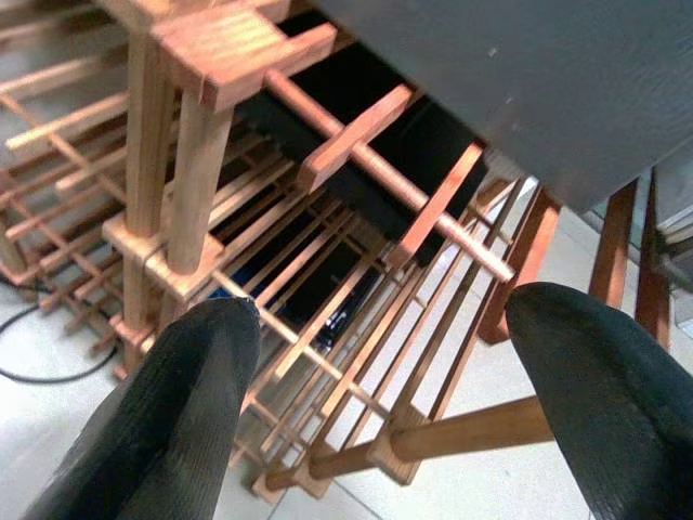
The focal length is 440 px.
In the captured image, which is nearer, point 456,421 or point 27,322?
point 456,421

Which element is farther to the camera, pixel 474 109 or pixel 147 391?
pixel 474 109

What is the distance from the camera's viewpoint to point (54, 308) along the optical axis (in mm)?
647

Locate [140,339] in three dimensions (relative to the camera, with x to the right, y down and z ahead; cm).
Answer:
(-21.9, 7.9, 45.5)

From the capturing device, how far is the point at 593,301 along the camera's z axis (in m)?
0.081

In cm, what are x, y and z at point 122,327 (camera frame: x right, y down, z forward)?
(-23.6, 6.6, 45.3)

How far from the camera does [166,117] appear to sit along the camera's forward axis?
241mm

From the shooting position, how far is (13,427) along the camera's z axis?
0.569 metres

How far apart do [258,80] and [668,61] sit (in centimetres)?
16.2

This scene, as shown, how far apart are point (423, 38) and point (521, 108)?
0.182 ft

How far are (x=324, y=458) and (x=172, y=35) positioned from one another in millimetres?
433

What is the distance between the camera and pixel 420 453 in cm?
31.9

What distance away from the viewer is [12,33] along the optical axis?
1.025 ft

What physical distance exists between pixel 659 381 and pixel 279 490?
678mm

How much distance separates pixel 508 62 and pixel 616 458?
0.567ft

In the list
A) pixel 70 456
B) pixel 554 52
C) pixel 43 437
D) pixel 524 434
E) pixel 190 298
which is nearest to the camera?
pixel 70 456

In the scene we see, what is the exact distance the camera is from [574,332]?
7.7 centimetres

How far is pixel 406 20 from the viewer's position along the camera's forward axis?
0.201 meters

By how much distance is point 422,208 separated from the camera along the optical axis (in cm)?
20.6

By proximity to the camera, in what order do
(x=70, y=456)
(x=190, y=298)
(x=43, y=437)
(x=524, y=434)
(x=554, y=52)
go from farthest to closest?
1. (x=43, y=437)
2. (x=190, y=298)
3. (x=524, y=434)
4. (x=554, y=52)
5. (x=70, y=456)

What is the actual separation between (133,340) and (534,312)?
0.455m

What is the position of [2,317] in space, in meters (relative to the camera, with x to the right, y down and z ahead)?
(-0.492, 0.076, 0.618)

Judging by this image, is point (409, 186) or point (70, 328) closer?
point (409, 186)
